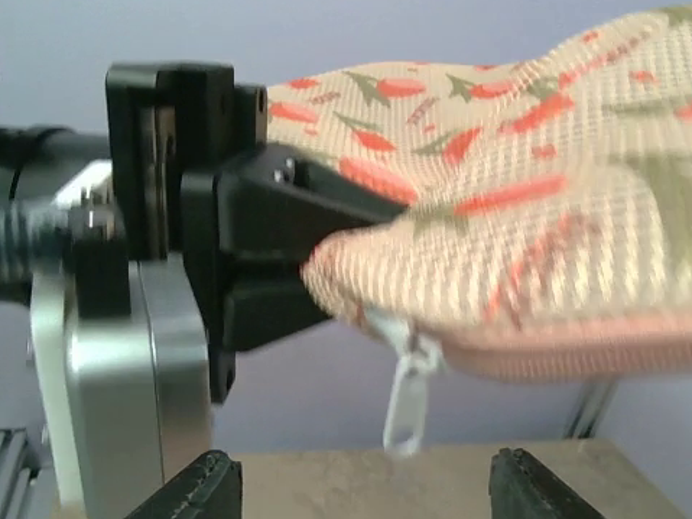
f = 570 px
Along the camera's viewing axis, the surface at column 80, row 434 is 93 mm out.
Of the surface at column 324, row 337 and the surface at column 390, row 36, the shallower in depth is the surface at column 390, row 36.
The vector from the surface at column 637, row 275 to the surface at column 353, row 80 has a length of 233 mm.
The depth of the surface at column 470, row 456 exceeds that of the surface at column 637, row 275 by 613 mm.
